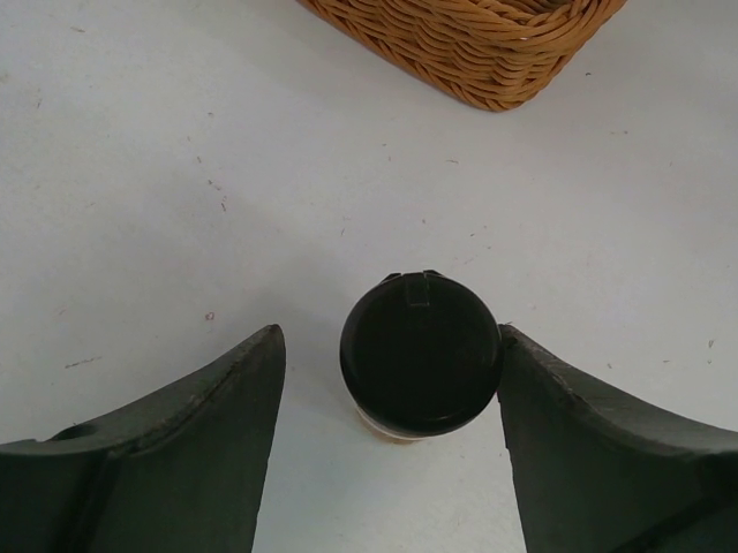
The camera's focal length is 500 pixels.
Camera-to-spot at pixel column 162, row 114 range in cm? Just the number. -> 27.2
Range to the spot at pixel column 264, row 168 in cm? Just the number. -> 26.0
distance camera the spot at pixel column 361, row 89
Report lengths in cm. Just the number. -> 27.8
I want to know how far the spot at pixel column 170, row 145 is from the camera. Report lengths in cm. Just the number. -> 26.5
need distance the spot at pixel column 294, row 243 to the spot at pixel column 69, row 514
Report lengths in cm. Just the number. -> 19.3
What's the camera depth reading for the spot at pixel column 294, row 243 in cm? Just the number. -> 24.4
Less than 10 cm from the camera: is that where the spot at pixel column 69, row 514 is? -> Yes
